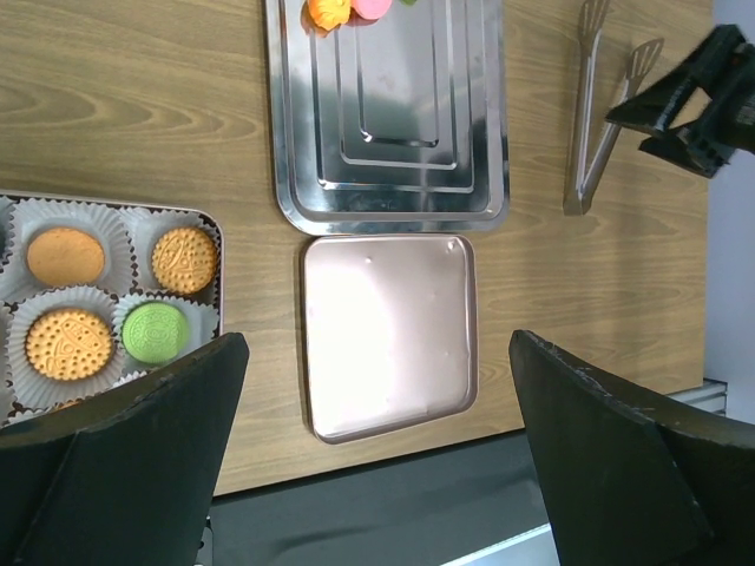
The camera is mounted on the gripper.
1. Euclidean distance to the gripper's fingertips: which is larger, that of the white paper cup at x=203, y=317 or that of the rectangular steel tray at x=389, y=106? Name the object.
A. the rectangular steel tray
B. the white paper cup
A. the rectangular steel tray
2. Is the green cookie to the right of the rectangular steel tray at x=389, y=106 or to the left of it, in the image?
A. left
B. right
A. left
